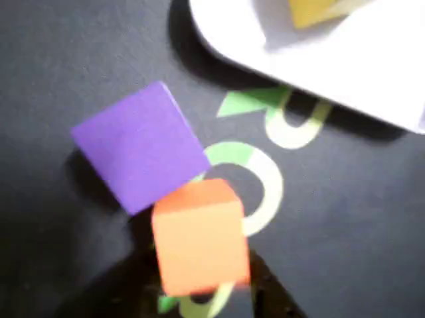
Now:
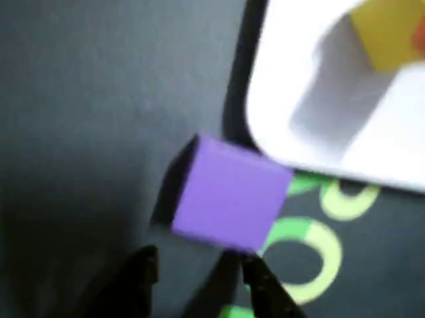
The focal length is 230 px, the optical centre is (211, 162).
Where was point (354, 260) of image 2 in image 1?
[295, 194]
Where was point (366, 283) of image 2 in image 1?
[306, 221]
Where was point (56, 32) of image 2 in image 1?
out of view
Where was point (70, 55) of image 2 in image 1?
out of view
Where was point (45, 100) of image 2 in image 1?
out of view
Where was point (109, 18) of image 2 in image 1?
out of view
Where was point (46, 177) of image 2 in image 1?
out of view
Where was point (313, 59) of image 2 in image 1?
out of view
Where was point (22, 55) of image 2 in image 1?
out of view
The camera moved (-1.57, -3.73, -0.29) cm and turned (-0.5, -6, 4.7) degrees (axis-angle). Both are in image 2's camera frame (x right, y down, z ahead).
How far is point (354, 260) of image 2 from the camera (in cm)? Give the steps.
Same point in image 1: (295, 194)
Lens distortion: small
Without the rotation = (295, 194) rotated by (0.5, 6, -4.7) degrees = (326, 185)
Parallax in y = 185 - 260 = -75 px
Pixels from centre = 185 - 162 = 23 px
Depth = (focal length · move down - pixels from centre · move ahead) / parallax = (230 · (-3.73) - 23 · (-0.29)) / (-75) = (-857.9 - (-6.67)) / (-75) = -851.23 / (-75) = 11.3 cm
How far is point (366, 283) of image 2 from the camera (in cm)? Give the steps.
Same point in image 1: (306, 221)
Lens distortion: small
Without the rotation = (306, 221) rotated by (0.5, 6, -4.7) degrees = (340, 212)
Parallax in y = 212 - 283 = -71 px
Pixels from centre = 212 - 162 = 50 px
Depth = (focal length · move down - pixels from centre · move ahead) / parallax = (230 · (-3.73) - 50 · (-0.29)) / (-71) = (-857.9 - (-14.5)) / (-71) = -843.4 / (-71) = 11.9 cm
